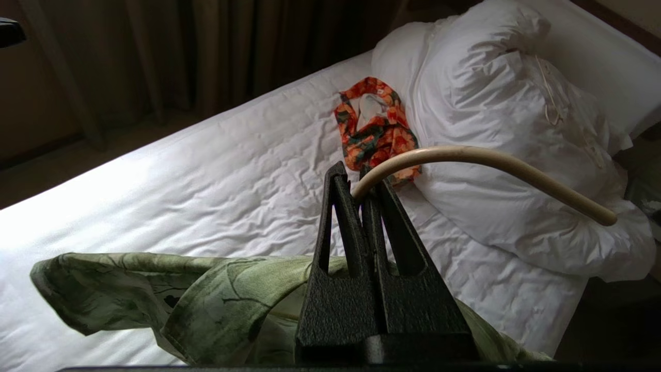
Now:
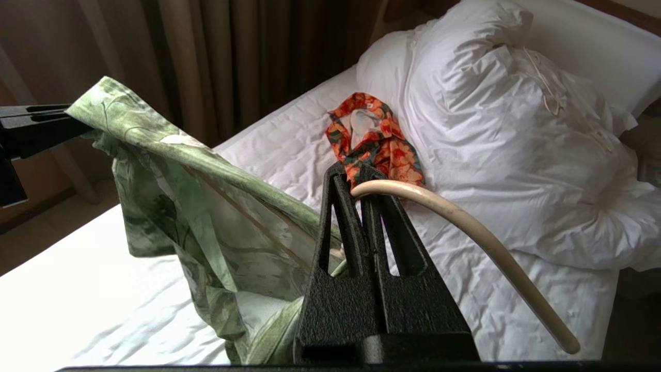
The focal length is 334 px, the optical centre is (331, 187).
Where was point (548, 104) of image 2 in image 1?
[549, 113]
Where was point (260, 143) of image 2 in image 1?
[270, 113]
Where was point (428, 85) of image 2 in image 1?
[438, 79]
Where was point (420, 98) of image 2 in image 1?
[428, 91]
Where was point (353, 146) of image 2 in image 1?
[358, 128]
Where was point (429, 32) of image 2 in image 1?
[448, 27]
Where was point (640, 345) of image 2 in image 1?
[598, 352]
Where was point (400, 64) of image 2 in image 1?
[416, 55]
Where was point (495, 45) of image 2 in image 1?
[508, 49]
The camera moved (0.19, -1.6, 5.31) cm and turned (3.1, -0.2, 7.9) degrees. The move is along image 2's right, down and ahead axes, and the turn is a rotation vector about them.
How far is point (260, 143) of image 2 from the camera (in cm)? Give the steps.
Match in image 1: (270, 113)
Lens distortion: small
With the camera's turn undone = (270, 113) rotated by (-3.1, 0.2, -7.9) degrees = (264, 141)
Disparity in x = 264 - 260 = 4 px, too small to triangulate
Depth: about 106.7 cm
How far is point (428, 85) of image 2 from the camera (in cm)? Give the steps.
Match in image 1: (438, 79)
Lens distortion: small
With the camera's turn undone = (438, 79) rotated by (-3.1, 0.2, -7.9) degrees = (423, 85)
Disparity in x = 423 - 428 = -5 px, too small to triangulate
Depth: about 98.6 cm
